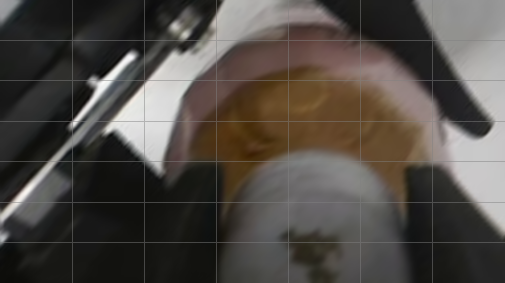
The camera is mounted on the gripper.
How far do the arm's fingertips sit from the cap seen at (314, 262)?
1.9 cm
